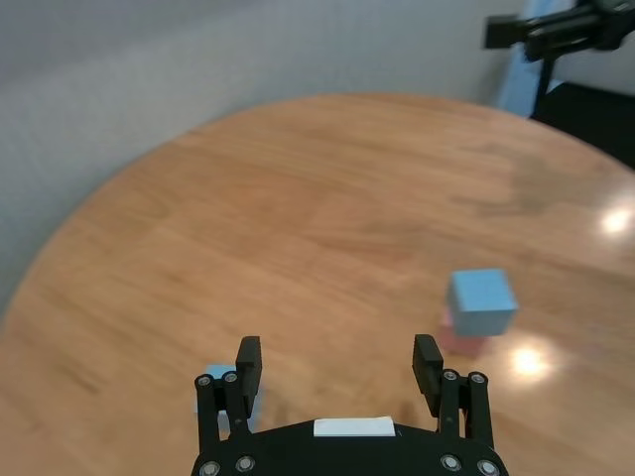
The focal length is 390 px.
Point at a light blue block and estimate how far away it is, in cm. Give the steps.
Position in the image: (481, 301)
Opposite edges: (448, 304), (515, 300)
Span in pixels = √((515 - 448)² + (304 - 300)²) = 67 px
True span ≈ 3.9 cm
Distance from the camera = focal length × true span / span in pixels = 390 × 3.9 / 67 = 22.7 cm
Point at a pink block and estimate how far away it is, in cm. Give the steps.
Position in the image: (457, 344)
Opposite edges: (439, 326), (480, 352)
Span in pixels = √((480 - 439)² + (352 - 326)²) = 49 px
True span ≈ 3.2 cm
Distance from the camera = focal length × true span / span in pixels = 390 × 3.2 / 49 = 25.5 cm
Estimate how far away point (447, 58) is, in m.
0.908
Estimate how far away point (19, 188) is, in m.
0.406
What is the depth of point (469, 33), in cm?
92.4
